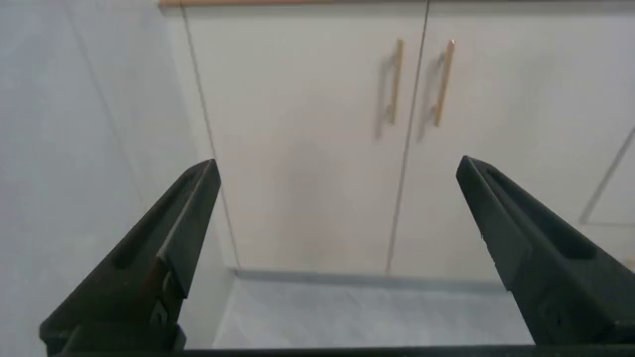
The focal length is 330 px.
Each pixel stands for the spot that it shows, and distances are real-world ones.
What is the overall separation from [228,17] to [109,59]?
0.201m

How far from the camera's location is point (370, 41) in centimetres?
53.8

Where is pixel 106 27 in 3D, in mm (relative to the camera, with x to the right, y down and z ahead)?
(-266, -200, 413)

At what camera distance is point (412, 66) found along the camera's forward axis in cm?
55.9

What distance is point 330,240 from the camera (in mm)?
806

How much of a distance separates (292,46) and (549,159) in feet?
1.826

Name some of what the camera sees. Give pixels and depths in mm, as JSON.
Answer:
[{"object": "floor", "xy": [358, 317], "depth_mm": 882}]

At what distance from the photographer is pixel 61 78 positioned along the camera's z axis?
35.5 cm

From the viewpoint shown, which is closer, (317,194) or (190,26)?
(190,26)

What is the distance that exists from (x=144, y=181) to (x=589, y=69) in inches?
30.11

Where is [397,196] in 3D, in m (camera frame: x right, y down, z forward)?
(0.185, 0.031, 0.721)

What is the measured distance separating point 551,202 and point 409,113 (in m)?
0.402

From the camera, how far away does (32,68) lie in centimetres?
32.5

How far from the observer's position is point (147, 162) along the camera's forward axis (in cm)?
51.0

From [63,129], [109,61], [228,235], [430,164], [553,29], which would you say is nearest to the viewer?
[63,129]

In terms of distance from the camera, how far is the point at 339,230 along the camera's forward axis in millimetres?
785

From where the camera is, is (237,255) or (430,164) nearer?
(430,164)

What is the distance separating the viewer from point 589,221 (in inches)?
28.84
